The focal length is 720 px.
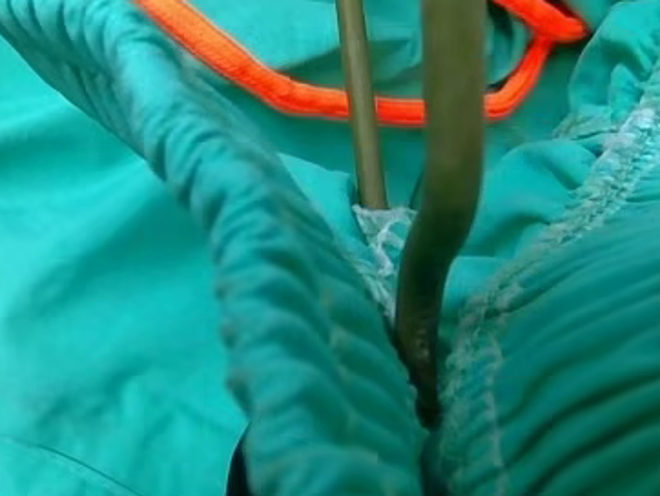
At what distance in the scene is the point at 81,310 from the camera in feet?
0.41

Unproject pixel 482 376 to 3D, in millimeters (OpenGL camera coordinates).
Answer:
(16, -14, -78)

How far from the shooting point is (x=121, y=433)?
12.3 centimetres

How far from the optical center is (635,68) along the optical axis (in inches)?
5.08

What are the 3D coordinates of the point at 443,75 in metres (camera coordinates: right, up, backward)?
(0.010, 0.015, -0.063)

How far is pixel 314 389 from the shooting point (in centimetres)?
7.2

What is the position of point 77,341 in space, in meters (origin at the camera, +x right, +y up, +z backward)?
(-0.044, -0.016, -0.125)

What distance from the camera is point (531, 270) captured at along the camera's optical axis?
0.277ft

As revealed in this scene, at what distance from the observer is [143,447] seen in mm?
122

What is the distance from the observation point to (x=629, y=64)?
0.428 feet

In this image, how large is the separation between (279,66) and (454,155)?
0.259ft

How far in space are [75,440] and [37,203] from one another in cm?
4.4

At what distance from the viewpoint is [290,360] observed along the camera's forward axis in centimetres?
7.1

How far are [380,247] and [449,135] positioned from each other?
0.04 metres

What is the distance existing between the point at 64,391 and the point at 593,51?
0.380 feet

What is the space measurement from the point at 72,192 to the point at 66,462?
0.05 metres

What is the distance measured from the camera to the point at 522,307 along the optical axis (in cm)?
8.0

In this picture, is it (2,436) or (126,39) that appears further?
(2,436)

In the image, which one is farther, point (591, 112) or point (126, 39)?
point (591, 112)

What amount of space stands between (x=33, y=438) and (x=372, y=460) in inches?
3.12
